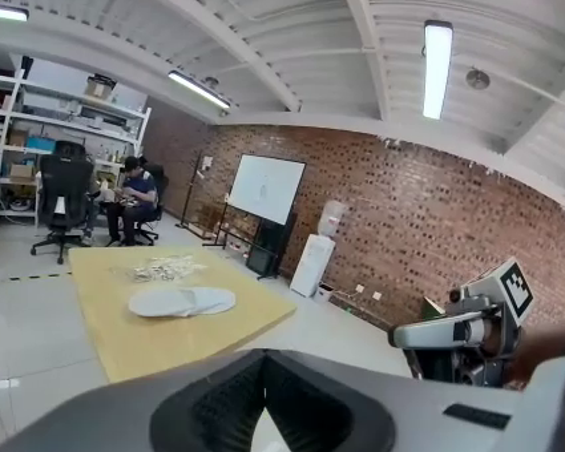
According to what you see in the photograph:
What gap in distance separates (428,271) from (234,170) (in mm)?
3684

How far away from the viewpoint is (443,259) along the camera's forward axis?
218.9 cm

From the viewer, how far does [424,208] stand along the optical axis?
2.357 m

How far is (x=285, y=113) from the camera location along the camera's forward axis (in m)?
3.492

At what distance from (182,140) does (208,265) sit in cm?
542.1

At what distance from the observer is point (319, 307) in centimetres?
252.5

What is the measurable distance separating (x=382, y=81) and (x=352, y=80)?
0.627m

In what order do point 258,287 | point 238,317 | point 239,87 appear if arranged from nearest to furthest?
point 238,317 < point 258,287 < point 239,87

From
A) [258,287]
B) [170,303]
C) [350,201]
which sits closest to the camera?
[170,303]

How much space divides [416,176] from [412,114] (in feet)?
2.928

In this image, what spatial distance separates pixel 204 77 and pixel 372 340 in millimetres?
4798

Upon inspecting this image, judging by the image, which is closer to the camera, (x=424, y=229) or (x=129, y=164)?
(x=129, y=164)

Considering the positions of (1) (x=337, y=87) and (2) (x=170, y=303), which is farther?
(1) (x=337, y=87)

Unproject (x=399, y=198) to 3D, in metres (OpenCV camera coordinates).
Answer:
(1.546, -0.387, 2.516)

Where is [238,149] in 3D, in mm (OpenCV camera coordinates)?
(-865, -1570, 3953)

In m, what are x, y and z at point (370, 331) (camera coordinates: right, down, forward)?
(1.160, 1.326, 2.277)

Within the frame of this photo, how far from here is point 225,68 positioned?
252.0 cm

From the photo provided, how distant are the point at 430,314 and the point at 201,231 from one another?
3943 mm

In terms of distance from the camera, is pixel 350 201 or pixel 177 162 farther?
pixel 177 162

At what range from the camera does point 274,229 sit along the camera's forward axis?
9.627ft

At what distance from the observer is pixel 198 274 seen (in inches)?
26.14

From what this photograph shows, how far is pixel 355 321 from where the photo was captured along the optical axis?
8.099 feet

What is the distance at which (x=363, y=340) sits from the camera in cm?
201.5
